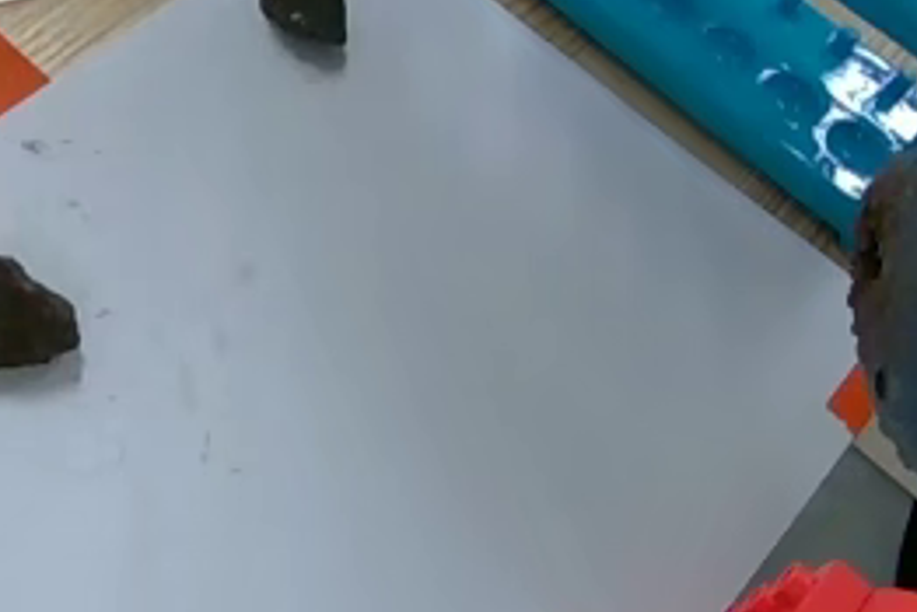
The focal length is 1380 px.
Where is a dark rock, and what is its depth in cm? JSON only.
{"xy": [15, 319], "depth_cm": 30.7}
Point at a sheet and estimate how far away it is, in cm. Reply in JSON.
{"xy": [323, 515], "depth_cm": 31.2}
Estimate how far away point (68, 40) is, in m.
0.372
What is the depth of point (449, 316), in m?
0.345
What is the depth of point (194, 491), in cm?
31.0
